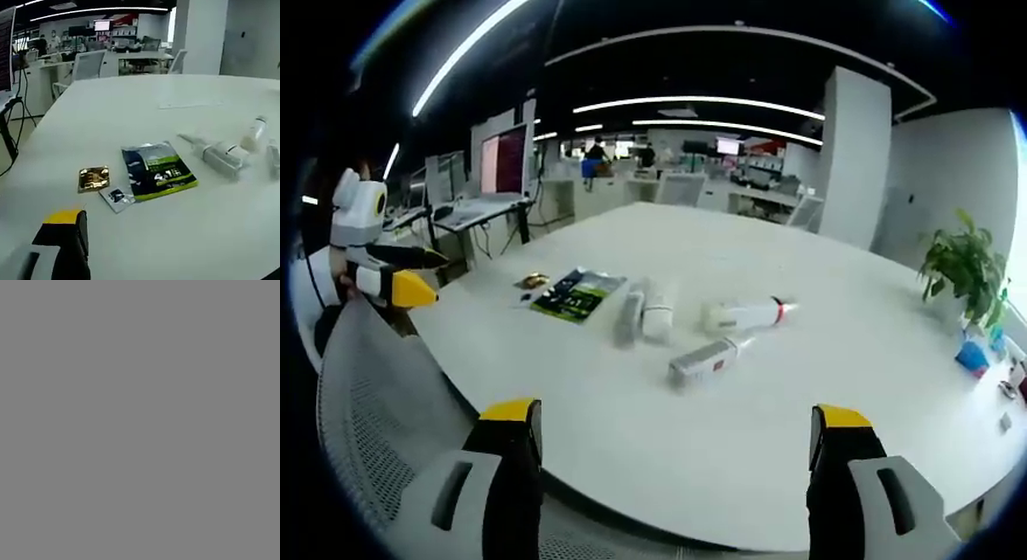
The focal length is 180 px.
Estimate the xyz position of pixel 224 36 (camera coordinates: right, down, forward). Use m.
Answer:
(1.778, -2.367, 3.245)

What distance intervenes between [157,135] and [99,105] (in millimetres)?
322

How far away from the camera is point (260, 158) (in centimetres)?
34.6

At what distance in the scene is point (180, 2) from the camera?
257.4 centimetres

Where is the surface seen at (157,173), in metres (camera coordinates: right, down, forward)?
(0.031, 0.063, 0.343)

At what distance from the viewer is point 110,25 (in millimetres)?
4548

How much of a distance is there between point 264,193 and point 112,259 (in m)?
0.277

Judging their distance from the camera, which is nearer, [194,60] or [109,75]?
[109,75]

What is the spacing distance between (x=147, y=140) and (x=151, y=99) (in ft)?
1.032

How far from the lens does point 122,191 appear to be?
313 millimetres

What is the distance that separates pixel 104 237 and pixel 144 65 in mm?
3721

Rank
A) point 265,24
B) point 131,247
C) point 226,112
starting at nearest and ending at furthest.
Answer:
1. point 131,247
2. point 226,112
3. point 265,24

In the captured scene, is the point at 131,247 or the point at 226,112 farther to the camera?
the point at 226,112

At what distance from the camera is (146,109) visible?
626 mm

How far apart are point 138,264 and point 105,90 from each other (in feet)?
2.573

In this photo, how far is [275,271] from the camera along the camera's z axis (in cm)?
14.0

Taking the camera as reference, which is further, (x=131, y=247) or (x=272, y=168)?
(x=272, y=168)

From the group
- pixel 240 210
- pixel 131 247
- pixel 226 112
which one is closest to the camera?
pixel 131 247

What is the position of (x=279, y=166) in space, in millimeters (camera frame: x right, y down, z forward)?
(272, 60, 278)

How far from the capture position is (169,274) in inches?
7.08

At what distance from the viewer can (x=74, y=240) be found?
0.080 meters

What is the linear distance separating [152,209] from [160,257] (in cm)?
8.4

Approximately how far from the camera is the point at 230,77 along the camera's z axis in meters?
1.122
